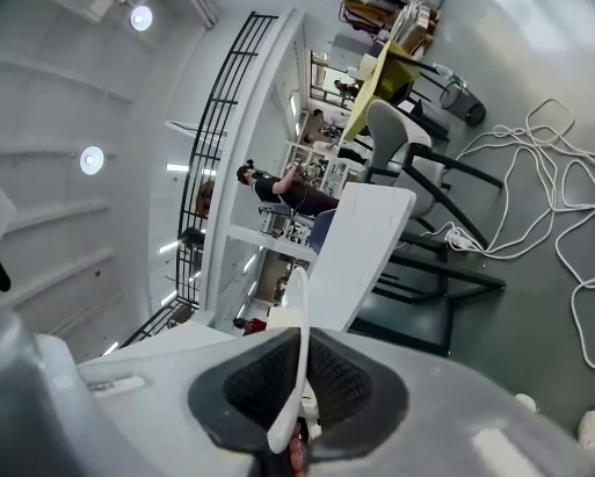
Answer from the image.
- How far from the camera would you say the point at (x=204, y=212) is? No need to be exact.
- About 3.6 metres
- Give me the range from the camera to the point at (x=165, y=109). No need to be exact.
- About 2.9 metres
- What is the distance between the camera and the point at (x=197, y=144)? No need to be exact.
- About 3.2 metres
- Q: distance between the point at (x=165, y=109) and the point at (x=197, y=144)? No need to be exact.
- About 1.3 metres
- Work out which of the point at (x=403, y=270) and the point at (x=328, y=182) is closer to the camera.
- The point at (x=403, y=270)
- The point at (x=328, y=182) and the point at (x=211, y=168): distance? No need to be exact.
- About 2.4 metres
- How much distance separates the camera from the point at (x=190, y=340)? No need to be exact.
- About 1.7 metres
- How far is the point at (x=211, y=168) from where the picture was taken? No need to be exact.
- About 3.3 metres
